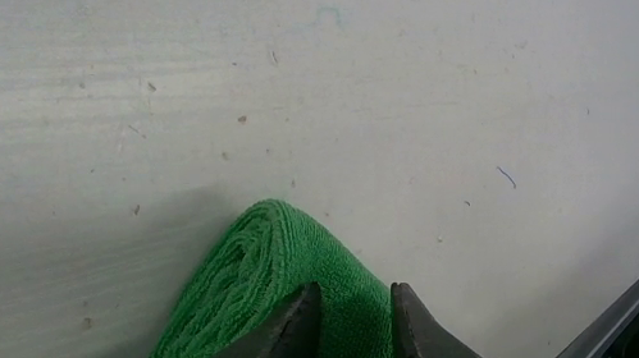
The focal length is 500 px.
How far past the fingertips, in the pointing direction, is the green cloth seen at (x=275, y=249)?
7 millimeters
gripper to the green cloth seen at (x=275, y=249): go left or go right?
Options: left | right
left
